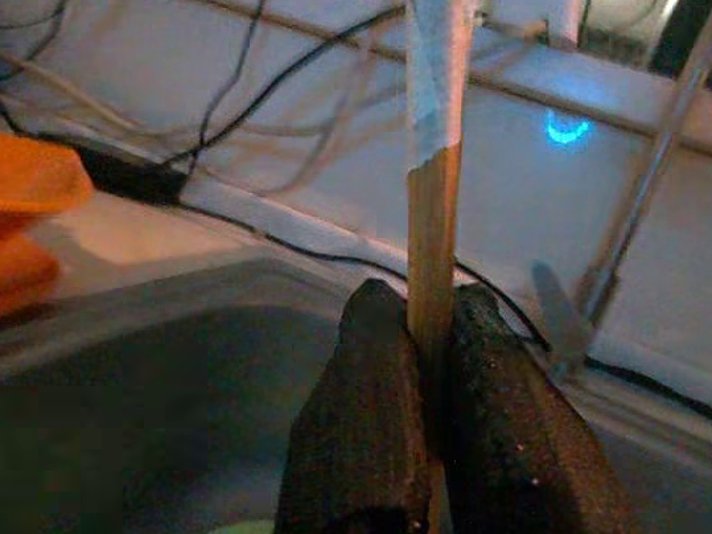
camera depth of the chopstick at (435, 163) (mm):
75
the spot at (332, 58) camera distance (mm):
476
distance from camera to the spot at (470, 309) (mm):
84
